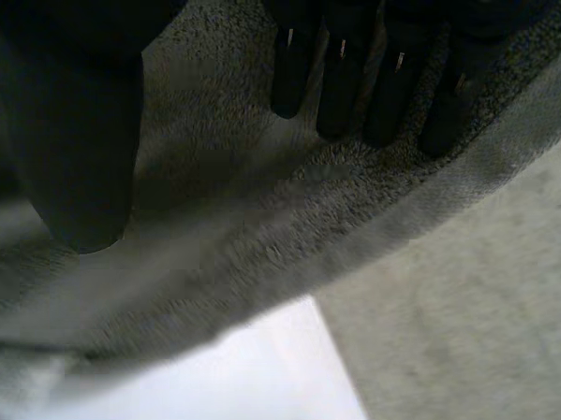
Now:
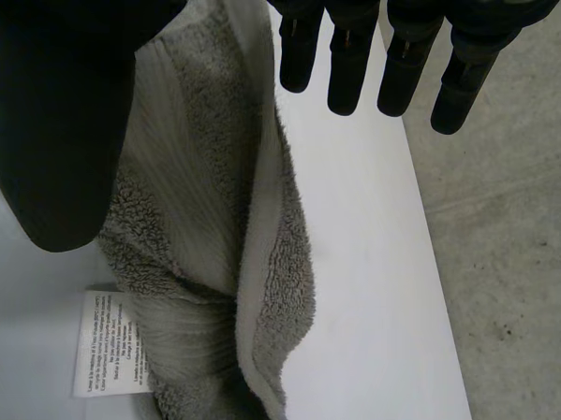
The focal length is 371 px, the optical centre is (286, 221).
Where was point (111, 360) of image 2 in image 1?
out of view
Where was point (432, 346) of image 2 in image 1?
[285, 303]
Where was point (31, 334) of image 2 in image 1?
out of view
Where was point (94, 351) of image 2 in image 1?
out of view
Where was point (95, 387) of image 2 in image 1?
out of view
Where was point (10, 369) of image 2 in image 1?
out of view
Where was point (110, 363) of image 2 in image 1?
out of view
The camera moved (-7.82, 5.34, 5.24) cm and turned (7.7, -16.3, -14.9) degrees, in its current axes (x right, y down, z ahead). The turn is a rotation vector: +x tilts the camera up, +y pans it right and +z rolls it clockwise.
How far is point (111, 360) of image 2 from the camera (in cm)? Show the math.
Match in image 1: out of view, so can't triangulate
Estimated depth: about 16.8 cm
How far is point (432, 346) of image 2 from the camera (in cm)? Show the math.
Match in image 1: (285, 303)
Lens distortion: small
With the camera's turn undone = (285, 303) rotated by (-7.7, 16.3, 14.9) degrees = (364, 372)
Disparity in x = 364 - 432 = -68 px
Pixels from centre = 364 - 286 = 78 px
Depth = (focal length * move right - pixels from centre * move ahead) / disparity = (371 * (-7.82) - 78 * 5.24) / (-68) = (-2901.22 - 408.72) / (-68) = -3309.94 / (-68) = 48.7 cm
